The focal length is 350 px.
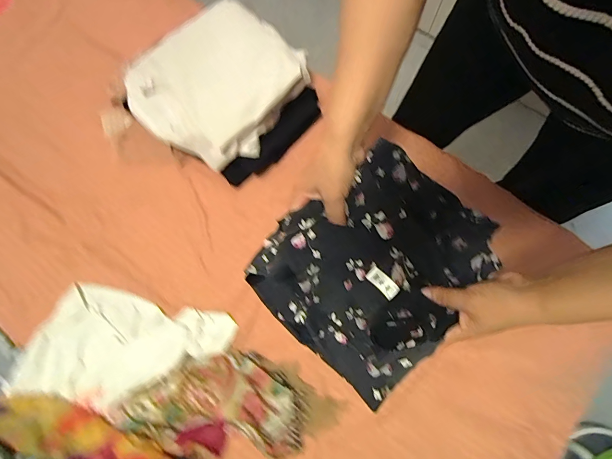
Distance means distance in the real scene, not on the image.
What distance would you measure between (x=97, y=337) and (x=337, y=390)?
0.408 meters

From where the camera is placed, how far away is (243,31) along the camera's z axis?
22.55 inches

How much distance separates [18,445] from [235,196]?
1.573 ft

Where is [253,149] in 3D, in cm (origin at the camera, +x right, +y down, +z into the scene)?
(-8.7, -13.3, 57.5)

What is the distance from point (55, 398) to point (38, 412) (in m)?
0.026

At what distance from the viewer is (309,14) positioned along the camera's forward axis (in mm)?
1299

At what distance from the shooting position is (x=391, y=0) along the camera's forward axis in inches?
12.64

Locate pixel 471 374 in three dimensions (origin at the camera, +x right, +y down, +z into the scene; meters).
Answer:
(0.272, 0.238, 0.566)

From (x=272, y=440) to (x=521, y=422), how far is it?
1.296 feet

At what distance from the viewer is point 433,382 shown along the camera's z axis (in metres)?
0.568

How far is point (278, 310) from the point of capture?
44.7cm

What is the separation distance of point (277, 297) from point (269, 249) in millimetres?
67

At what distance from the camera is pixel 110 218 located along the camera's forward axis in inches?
25.40

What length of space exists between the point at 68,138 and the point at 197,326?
48.4 centimetres

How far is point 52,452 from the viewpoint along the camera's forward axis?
0.485 metres

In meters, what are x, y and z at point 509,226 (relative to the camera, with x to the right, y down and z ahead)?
(0.368, -0.005, 0.624)

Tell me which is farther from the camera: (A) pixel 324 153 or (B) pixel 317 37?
(B) pixel 317 37

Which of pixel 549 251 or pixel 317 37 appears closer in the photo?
pixel 549 251

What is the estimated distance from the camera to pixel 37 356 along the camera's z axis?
575 mm

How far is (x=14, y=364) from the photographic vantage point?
579mm

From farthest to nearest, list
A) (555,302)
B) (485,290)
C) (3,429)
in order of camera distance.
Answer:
(3,429) > (485,290) > (555,302)

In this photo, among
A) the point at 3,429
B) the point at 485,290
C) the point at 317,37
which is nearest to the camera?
the point at 485,290

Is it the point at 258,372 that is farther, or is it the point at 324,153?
the point at 258,372
